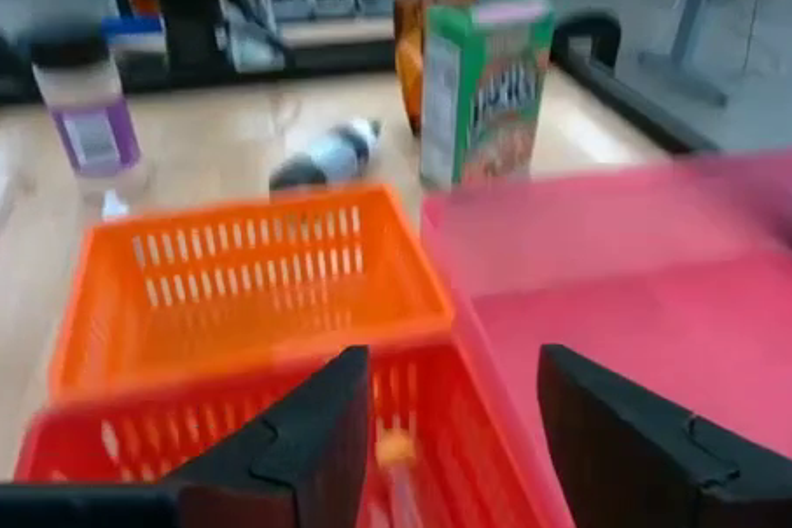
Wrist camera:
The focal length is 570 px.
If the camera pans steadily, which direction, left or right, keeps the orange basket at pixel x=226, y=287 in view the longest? left
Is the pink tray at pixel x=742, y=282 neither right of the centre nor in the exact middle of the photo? no
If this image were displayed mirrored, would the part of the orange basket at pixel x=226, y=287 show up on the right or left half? right
